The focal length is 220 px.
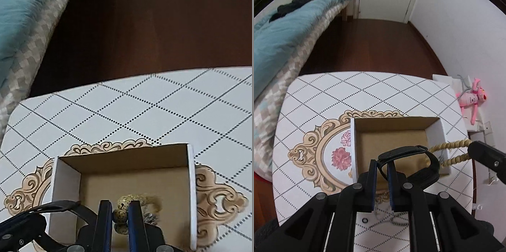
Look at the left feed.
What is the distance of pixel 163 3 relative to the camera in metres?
1.298

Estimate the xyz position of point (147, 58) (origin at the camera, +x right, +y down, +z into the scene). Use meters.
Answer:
(0.109, -0.338, 1.073)

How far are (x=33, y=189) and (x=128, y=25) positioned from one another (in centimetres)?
116.8

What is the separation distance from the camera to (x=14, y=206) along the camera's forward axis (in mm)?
357

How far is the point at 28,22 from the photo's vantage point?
612 millimetres

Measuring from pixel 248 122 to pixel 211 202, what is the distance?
13.6cm

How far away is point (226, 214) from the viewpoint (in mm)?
255

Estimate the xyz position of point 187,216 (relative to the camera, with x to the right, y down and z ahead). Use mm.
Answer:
(81, 116, 265)

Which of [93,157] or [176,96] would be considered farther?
[176,96]

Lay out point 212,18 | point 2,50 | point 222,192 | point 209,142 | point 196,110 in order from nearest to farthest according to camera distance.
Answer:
point 222,192, point 209,142, point 196,110, point 2,50, point 212,18

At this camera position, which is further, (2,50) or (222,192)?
(2,50)

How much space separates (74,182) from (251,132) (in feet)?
0.919

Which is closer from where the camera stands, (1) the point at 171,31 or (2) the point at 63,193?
(2) the point at 63,193

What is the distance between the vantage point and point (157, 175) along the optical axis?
0.308 metres

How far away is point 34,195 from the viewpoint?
35.7 cm

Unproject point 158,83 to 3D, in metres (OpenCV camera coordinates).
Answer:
(0.058, -0.076, 0.393)

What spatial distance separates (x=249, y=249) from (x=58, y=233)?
0.831ft

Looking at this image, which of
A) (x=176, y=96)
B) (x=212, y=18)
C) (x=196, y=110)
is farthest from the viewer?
(x=212, y=18)

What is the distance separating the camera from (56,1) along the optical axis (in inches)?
32.18

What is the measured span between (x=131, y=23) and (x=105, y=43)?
0.219 meters

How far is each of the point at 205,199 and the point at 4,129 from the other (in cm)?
48.1

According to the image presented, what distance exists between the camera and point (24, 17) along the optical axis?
1.927 feet

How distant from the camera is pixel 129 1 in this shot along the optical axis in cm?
142.2
